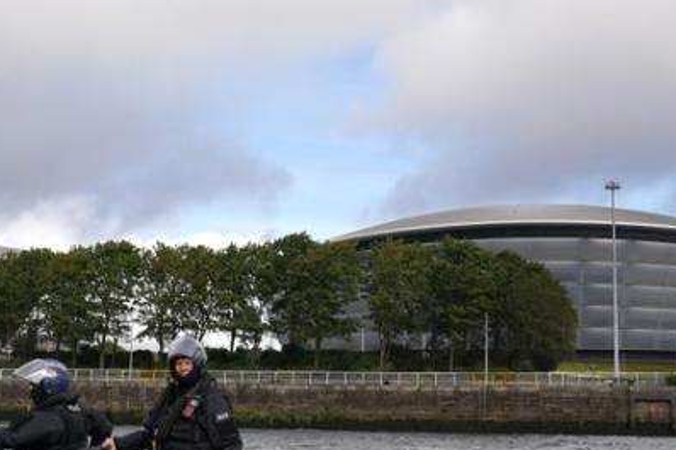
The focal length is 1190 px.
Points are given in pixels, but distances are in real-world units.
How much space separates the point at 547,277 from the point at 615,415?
1086 inches

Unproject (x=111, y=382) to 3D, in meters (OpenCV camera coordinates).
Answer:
(-10.36, 7.24, 53.65)

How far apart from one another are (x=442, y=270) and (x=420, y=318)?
3054 millimetres

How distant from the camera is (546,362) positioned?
75.9m

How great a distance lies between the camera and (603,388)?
53.1 metres

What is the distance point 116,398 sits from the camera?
5241 cm

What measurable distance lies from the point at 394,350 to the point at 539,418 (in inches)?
987

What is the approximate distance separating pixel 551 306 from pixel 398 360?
32.2ft

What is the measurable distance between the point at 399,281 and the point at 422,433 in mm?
21429

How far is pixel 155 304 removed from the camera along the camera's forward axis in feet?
227

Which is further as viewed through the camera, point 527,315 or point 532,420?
point 527,315

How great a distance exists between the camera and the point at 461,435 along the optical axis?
156ft

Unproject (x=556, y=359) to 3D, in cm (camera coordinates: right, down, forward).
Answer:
(1342, 843, 7615)

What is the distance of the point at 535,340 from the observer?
73.6 m

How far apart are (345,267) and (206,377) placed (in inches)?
2413

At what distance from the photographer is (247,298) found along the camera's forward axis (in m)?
68.8

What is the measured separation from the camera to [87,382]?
54667mm

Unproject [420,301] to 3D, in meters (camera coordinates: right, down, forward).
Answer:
(4.67, 4.46, 69.84)

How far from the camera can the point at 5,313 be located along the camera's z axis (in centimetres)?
6936
